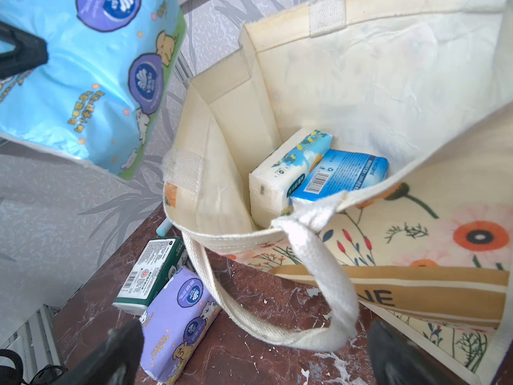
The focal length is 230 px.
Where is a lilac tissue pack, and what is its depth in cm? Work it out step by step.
Location: (176, 320)
Edge pixels: (147, 309), (199, 342)
Span in the image = √((199 − 147)² + (342 − 309)²) = 62 px
True span ≈ 10.1 cm
Distance from the camera = focal length × true span ÷ span in the image = 230 × 10.1 ÷ 62 = 37.5 cm
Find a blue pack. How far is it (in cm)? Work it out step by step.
Location: (345, 170)
Edge pixels: (302, 182), (383, 157)
Span in the image = √((383 − 302)² + (182 − 157)²) = 85 px
True span ≈ 11.7 cm
Distance from the camera = focal length × true span ÷ span in the image = 230 × 11.7 ÷ 85 = 31.7 cm
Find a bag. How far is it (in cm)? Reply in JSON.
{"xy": [444, 85], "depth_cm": 20.5}
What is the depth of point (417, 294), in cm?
18.7
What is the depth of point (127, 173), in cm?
18.0
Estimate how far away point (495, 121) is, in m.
0.08
